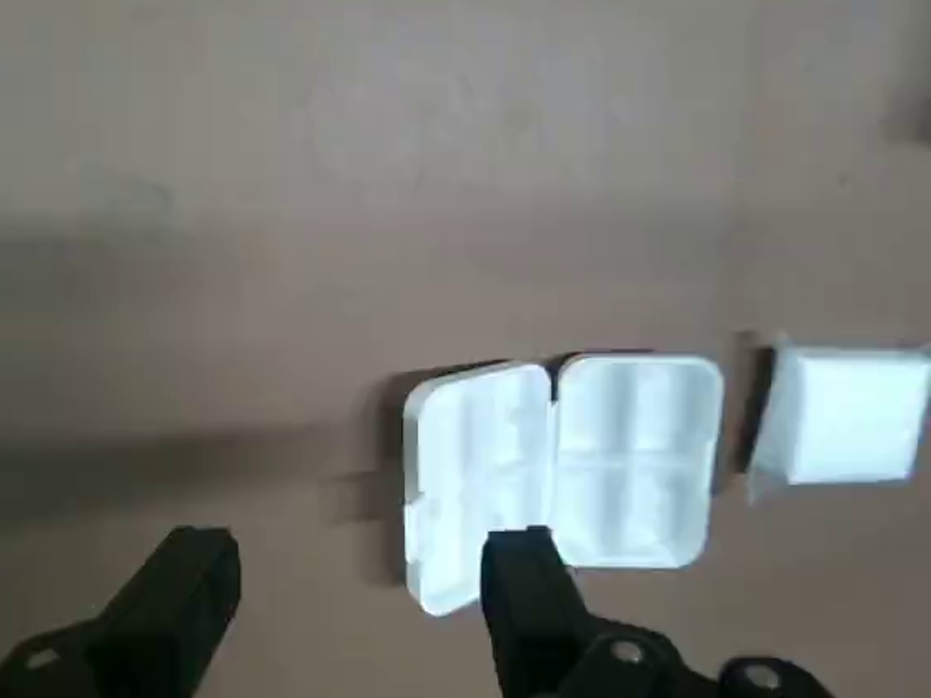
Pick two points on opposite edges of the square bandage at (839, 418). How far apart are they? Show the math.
Physical size ≈ 7.1 cm
Endpoints: (837, 482), (843, 351)
Size in the image = √((843 - 837)² + (482 - 351)²) = 131 px
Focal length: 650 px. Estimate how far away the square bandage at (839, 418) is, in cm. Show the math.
Distance = focal length · physical size / size in the image = 650 · 7.1 / 131 = 35.2 cm
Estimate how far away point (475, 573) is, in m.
0.300
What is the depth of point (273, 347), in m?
0.273
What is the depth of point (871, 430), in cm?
34.4
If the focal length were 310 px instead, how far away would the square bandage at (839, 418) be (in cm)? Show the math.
Distance = focal length · physical size / size in the image = 310 · 7.1 / 131 = 16.8 cm
